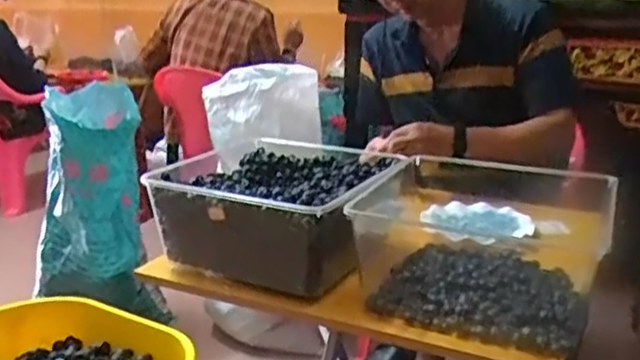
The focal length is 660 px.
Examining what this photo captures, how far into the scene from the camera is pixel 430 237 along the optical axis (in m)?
1.051

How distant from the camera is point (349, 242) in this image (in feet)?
2.744

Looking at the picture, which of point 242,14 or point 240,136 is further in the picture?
point 242,14

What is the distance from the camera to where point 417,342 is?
0.814 m

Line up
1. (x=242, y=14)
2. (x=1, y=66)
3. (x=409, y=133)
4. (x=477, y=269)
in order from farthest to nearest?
(x=1, y=66), (x=242, y=14), (x=409, y=133), (x=477, y=269)

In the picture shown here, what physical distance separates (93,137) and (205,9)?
748 mm

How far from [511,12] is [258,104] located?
579 mm

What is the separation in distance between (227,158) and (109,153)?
0.913ft

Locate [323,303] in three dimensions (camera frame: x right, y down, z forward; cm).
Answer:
(0.5, 16.0, 86.1)

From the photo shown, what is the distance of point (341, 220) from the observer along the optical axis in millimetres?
813

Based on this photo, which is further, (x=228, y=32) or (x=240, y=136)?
(x=228, y=32)

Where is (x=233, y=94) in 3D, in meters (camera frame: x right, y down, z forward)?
(-0.209, -0.205, 1.600)

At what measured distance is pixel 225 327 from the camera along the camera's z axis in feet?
5.542

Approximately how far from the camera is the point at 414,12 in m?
1.359

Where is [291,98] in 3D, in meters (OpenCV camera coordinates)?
(-0.067, -0.190, 1.541)

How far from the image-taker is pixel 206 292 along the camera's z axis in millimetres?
940

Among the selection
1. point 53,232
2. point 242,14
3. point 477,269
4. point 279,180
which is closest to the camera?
point 477,269

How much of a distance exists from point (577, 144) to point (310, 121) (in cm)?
59.8

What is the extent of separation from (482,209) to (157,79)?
143.1cm

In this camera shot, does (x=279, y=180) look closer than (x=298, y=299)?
No

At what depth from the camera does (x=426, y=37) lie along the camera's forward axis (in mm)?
1440

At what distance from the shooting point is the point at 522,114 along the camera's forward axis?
5.633 ft

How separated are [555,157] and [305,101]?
22.97 inches
